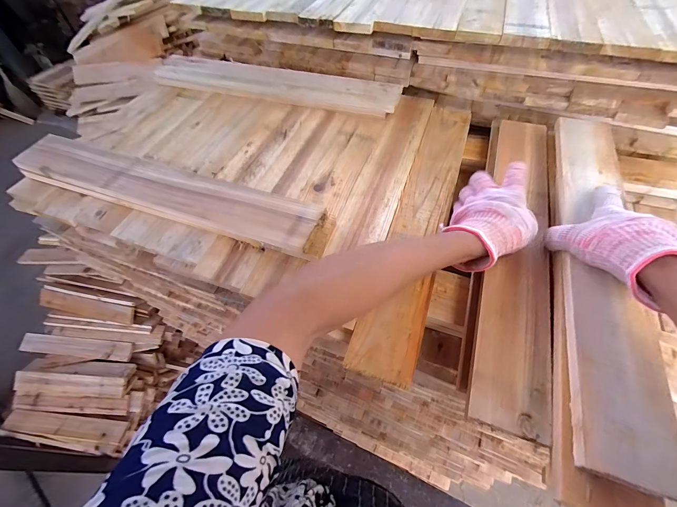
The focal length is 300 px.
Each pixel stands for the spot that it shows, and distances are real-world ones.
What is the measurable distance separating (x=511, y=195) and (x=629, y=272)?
0.146 metres

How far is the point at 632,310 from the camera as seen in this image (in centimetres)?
30.2

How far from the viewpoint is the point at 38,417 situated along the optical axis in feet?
3.693

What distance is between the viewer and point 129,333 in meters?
1.158

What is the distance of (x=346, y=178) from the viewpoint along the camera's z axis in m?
0.475

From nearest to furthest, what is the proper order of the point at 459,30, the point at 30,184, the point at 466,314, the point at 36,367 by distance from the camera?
1. the point at 466,314
2. the point at 30,184
3. the point at 459,30
4. the point at 36,367

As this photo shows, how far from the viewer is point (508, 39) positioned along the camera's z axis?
1.606ft

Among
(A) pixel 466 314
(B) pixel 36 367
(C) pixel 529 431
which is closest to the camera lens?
(C) pixel 529 431

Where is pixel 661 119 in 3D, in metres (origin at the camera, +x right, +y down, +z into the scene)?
(0.527, -0.219, 0.496)

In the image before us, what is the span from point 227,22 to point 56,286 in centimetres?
124.3

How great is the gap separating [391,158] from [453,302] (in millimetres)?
252

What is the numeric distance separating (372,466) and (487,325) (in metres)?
1.130

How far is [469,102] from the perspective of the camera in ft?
2.041

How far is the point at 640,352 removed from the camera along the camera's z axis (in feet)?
0.921

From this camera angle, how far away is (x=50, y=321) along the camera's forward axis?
1.162m

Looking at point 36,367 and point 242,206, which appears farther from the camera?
point 36,367

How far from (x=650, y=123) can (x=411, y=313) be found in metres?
0.539

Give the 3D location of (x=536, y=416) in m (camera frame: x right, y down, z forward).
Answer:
(0.184, 0.152, 0.283)

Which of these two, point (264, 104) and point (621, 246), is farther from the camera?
point (264, 104)

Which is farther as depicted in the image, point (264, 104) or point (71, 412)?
point (71, 412)

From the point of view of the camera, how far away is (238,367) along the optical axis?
20.3 cm

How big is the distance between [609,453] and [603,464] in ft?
0.036

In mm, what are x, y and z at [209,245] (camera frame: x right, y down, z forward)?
(-173, -10, 407)
